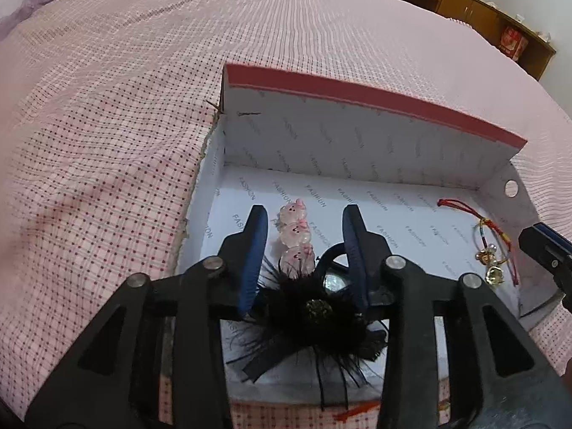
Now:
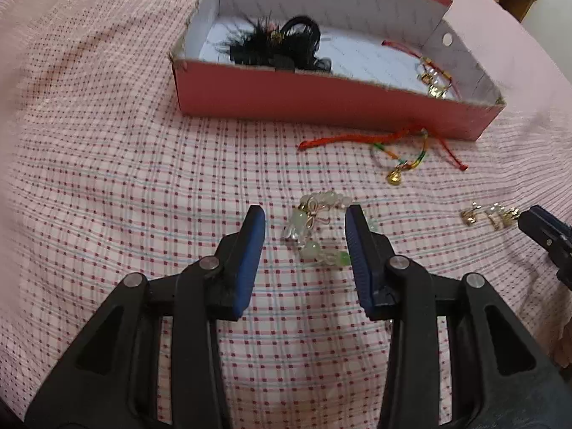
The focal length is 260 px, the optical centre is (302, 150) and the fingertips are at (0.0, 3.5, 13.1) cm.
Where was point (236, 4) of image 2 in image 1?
[250, 154]
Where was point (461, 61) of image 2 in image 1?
[525, 221]
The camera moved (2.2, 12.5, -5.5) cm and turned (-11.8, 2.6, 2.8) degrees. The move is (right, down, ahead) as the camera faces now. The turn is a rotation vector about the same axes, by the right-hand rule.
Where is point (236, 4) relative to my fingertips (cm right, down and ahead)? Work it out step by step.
Match in image 1: (250, 154)
Lens distortion: too large to triangulate
Depth ≈ 24.5 cm
Right of the camera ≈ -7.2 cm
Down from the camera ≈ -16.0 cm
Offset = (right, down, depth) - fingertips = (-7.2, -16.0, 24.5) - (0.0, 3.5, 13.1) = (-7.2, -19.5, 11.4) cm
Would closing now pinch that exact spot? no
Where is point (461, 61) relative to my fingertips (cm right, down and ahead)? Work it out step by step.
Match in image 1: (525, 221)
Lens distortion: too large to triangulate
Depth ≈ 25.0 cm
Right of the camera ≈ 18.6 cm
Down from the camera ≈ -10.4 cm
Offset = (right, down, depth) - fingertips = (18.6, -10.4, 25.0) - (0.0, 3.5, 13.1) = (18.6, -13.9, 11.9) cm
Would closing now pinch that exact spot? no
